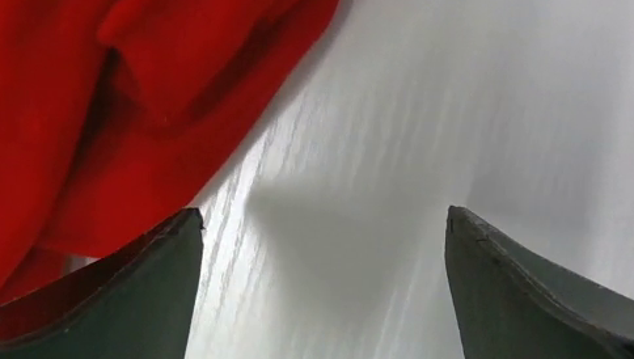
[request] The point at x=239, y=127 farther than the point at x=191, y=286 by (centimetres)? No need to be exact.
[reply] 2 cm
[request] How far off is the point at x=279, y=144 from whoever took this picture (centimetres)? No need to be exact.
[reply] 17 cm
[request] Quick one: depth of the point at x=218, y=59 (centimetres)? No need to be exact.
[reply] 14 cm
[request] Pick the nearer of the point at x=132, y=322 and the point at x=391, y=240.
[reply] the point at x=132, y=322
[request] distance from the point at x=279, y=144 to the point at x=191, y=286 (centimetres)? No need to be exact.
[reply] 5 cm
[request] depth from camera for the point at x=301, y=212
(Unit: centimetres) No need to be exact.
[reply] 17 cm
